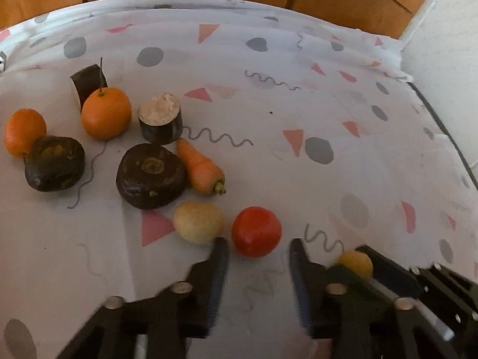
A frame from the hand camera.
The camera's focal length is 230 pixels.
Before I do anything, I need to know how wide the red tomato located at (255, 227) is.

2.7 cm

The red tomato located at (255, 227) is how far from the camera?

12.2 cm

